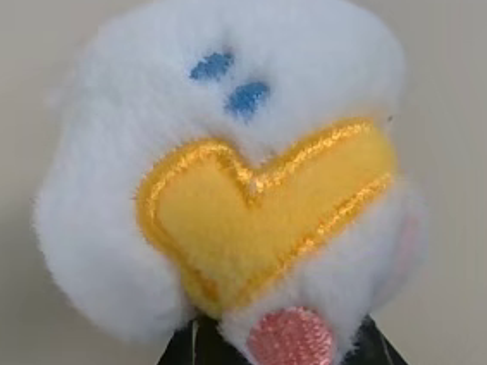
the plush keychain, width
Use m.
0.047
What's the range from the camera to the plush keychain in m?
0.074
